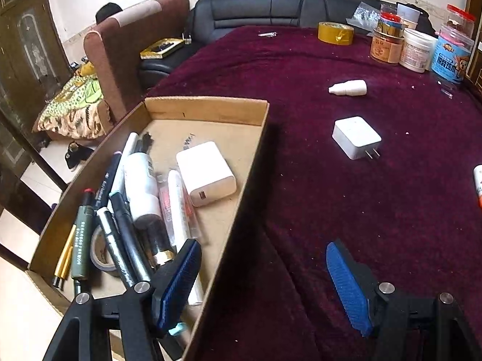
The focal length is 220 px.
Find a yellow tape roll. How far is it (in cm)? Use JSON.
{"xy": [334, 33], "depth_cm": 50.3}
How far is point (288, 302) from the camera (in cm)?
15.6
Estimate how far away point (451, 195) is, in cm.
21.0
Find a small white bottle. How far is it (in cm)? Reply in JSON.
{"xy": [347, 87], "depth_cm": 32.9}
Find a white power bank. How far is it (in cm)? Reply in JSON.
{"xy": [205, 178], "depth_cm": 20.1}
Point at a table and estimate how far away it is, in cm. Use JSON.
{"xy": [394, 241], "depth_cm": 18.5}
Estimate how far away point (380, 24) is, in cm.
38.3
